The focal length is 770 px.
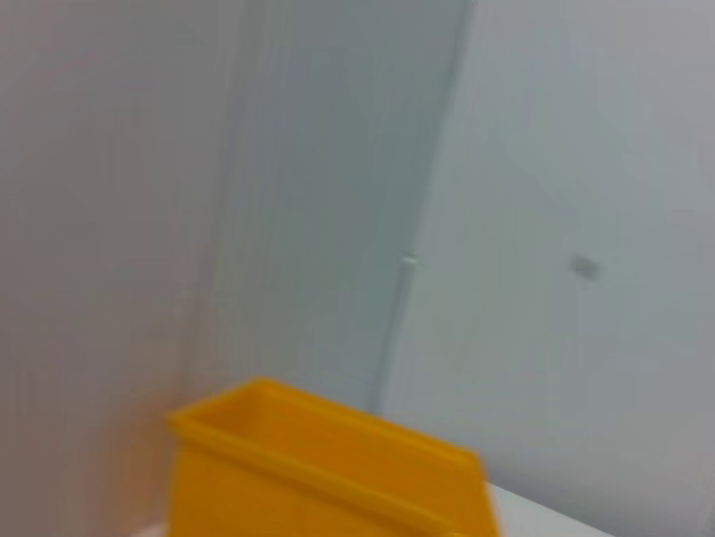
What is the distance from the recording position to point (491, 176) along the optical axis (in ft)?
2.98

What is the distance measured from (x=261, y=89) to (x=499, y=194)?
16.16 inches

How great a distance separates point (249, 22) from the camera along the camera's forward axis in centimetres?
54.4

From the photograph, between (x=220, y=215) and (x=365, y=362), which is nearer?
(x=220, y=215)

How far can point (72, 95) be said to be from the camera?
1.397ft

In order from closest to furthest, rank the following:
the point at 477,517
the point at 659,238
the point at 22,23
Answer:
1. the point at 22,23
2. the point at 477,517
3. the point at 659,238

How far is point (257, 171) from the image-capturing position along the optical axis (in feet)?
1.97

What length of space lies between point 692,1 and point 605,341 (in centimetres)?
38.1

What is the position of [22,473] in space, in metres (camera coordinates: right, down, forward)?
(-0.200, 0.122, 0.467)

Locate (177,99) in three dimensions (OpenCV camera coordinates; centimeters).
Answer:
(-11.5, -10.9, 49.9)

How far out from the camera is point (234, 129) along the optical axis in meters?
0.56

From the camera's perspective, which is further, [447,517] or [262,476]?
[447,517]

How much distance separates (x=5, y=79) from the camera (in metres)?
0.39

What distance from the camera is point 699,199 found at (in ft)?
2.77

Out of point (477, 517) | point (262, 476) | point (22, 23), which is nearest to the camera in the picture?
point (22, 23)

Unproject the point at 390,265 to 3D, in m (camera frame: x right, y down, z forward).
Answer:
(0.038, -0.004, 0.891)

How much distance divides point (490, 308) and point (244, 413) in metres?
0.41

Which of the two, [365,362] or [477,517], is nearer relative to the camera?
[477,517]

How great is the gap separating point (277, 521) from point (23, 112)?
0.28 metres

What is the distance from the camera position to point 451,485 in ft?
1.88

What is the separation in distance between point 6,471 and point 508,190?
625mm

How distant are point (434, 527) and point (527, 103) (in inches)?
22.98

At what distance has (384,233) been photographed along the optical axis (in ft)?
2.79
